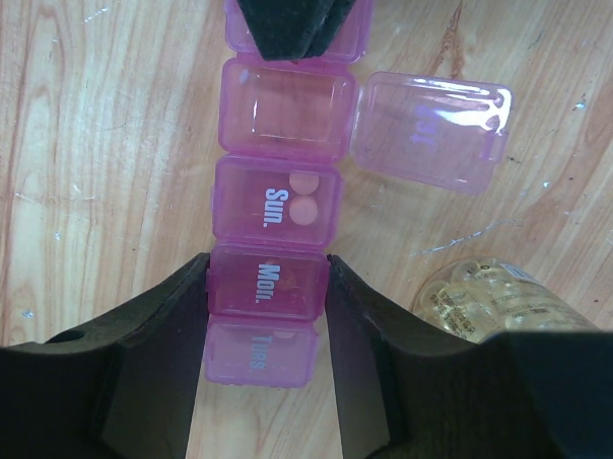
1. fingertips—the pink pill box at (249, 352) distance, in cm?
3 centimeters
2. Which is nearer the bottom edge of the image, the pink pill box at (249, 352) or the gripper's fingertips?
the pink pill box at (249, 352)
